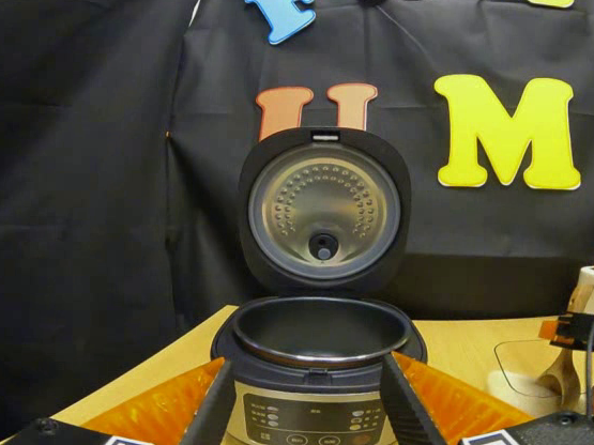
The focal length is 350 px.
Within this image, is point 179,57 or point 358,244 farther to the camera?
point 179,57

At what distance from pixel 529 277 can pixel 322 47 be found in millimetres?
857

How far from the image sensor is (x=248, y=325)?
35.5 centimetres

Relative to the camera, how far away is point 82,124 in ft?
2.41

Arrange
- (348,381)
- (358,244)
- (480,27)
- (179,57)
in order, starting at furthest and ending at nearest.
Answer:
1. (179,57)
2. (480,27)
3. (358,244)
4. (348,381)

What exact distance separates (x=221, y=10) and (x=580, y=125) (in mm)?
1143

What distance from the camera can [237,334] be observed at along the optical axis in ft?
1.00

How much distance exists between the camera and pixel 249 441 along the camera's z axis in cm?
24.6

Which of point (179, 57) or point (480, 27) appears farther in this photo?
point (179, 57)

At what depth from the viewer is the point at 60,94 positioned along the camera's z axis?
0.67 m

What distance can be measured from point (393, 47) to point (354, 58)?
10.8 centimetres

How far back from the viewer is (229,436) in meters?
0.30

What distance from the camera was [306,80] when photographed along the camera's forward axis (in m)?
0.84

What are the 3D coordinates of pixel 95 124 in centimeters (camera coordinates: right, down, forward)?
(-54.4, -29.5, 76.1)

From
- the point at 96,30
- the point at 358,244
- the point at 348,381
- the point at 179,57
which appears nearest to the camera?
the point at 348,381

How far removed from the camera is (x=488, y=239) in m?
0.67

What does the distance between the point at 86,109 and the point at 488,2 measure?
1.11 metres

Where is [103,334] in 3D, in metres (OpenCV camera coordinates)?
(-0.537, 0.350, 0.780)

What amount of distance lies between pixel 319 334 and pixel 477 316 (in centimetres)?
52.3

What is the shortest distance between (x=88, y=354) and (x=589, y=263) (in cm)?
130.3

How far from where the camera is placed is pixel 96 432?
0.217 feet

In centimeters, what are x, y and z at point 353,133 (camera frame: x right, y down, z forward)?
(6.5, -11.7, 37.3)

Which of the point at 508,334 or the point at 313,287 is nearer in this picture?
the point at 313,287
